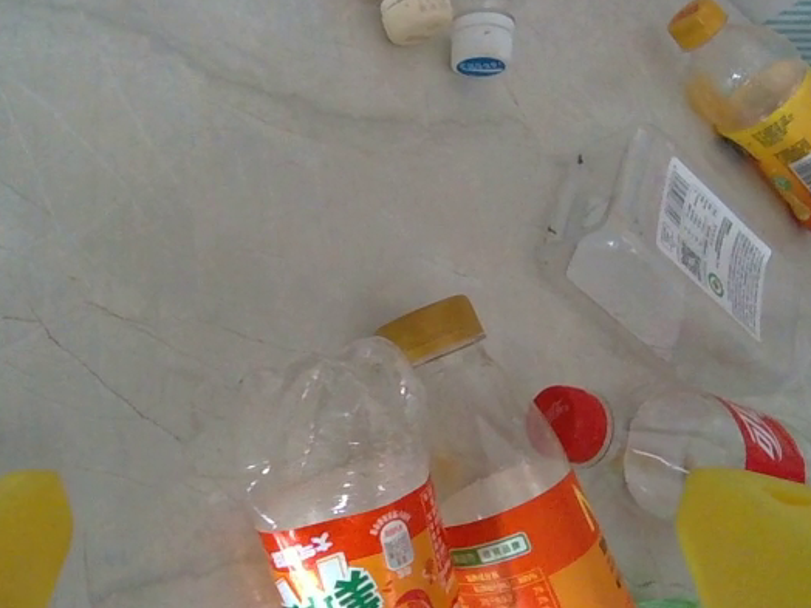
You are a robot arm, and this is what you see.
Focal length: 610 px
**how far left-right is the orange bottle at (752, 85) relative to the hand
Report lengths in centimetres.**
Right 25.1 centimeters.

**how far to the white label at (704, 239) from the fingertips
Report lengths in centimetres.**
27.1 centimeters.

**fingertips to the orange bottle at (752, 85), forward component along the gripper's pointing direction only, in centimetres?**
33.7 centimeters.

